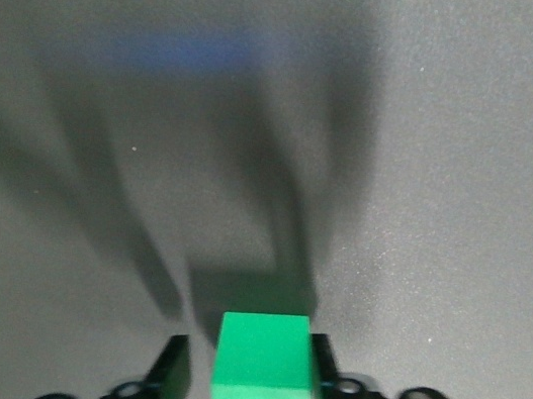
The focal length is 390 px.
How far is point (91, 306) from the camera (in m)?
0.16
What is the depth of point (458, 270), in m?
0.14
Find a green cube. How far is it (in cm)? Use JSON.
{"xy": [262, 369], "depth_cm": 13.5}
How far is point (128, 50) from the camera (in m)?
0.11
